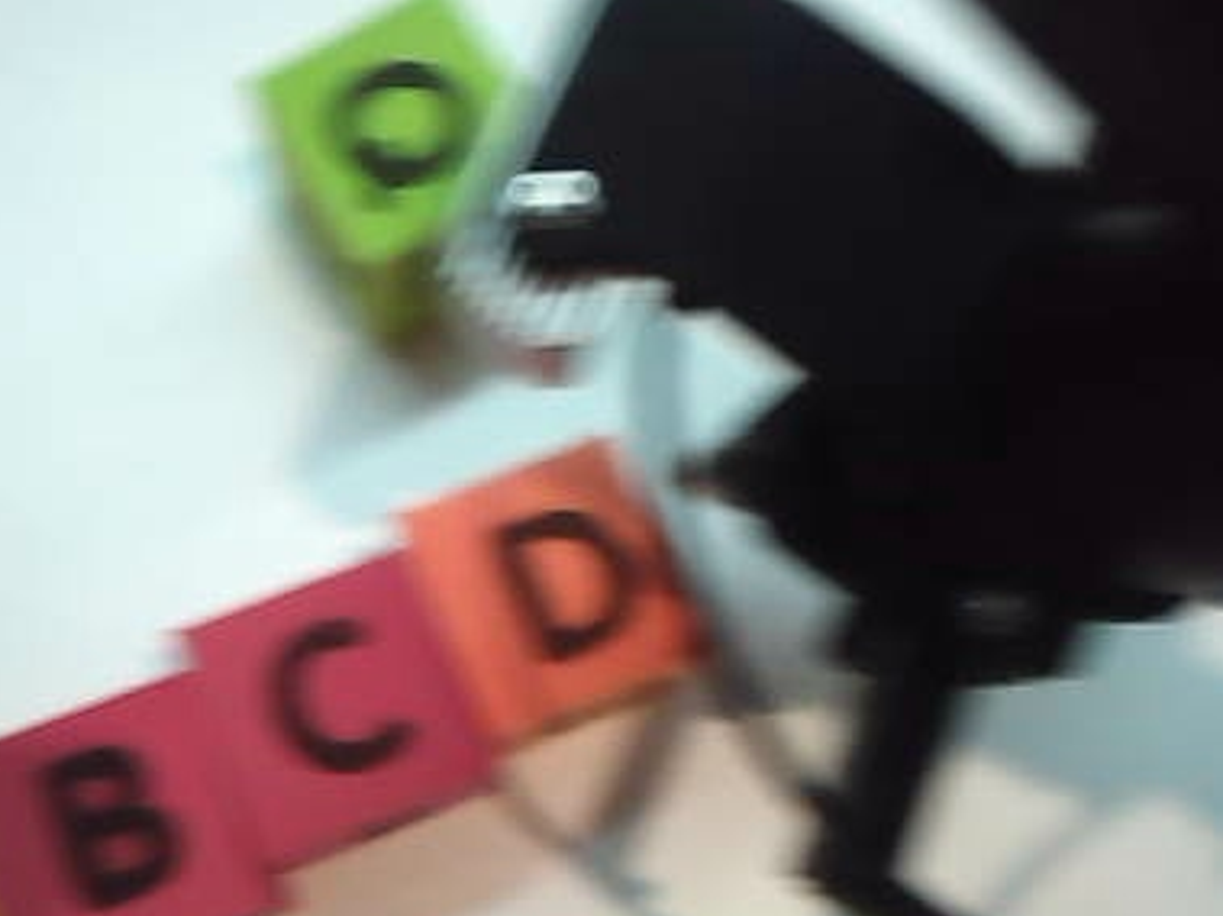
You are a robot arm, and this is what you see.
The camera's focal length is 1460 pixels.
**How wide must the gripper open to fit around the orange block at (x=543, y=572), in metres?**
Looks like 0.05 meters.

